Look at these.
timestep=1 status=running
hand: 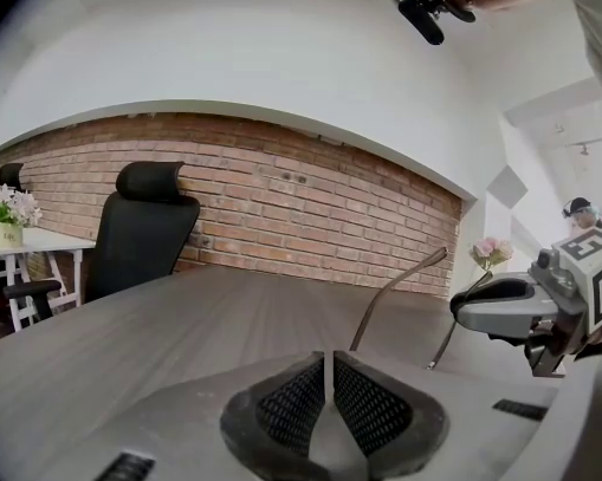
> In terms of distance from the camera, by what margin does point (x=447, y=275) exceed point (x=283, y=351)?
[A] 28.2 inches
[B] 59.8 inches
A
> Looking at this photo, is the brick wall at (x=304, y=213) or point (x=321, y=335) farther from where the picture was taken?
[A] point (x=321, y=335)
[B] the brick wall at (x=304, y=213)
B
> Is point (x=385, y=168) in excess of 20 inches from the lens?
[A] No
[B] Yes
B
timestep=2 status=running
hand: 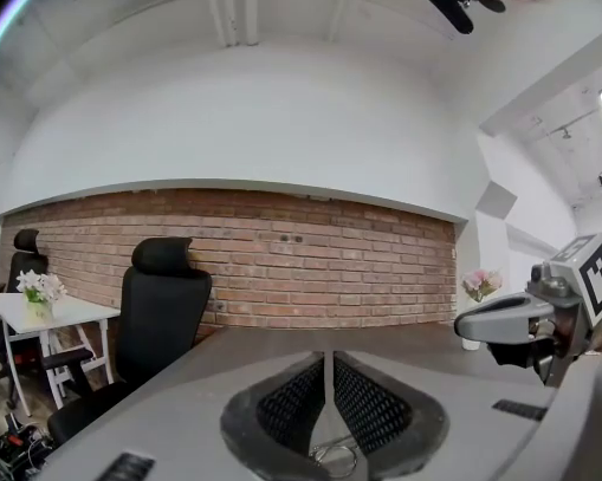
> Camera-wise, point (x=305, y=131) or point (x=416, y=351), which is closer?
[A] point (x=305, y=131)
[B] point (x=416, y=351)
B
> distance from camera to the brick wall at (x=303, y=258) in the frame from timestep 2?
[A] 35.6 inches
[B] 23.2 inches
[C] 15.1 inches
A
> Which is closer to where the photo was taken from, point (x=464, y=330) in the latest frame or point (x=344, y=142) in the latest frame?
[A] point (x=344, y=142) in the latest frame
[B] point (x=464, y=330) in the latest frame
B
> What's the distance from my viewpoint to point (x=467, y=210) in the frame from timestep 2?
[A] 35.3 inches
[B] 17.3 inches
A
